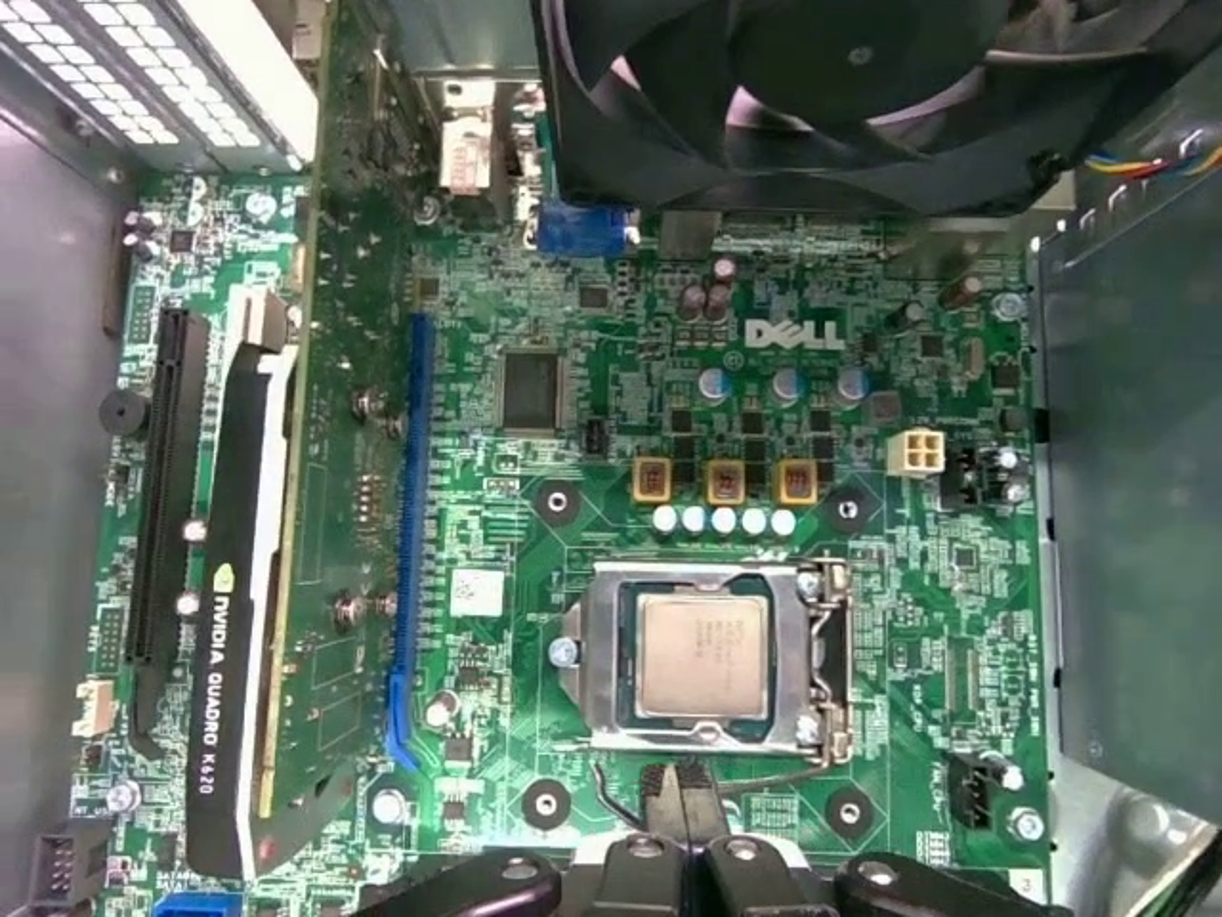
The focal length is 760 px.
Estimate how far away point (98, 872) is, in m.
0.18
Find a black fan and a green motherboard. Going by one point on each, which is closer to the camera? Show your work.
Black fan: at (837, 106), depth ≈ 11.9 cm
Green motherboard: at (600, 419), depth ≈ 18.8 cm
Depths: 11.9 < 18.8
Answer: black fan
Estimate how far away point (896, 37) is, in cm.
10.4
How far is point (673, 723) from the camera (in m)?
0.18
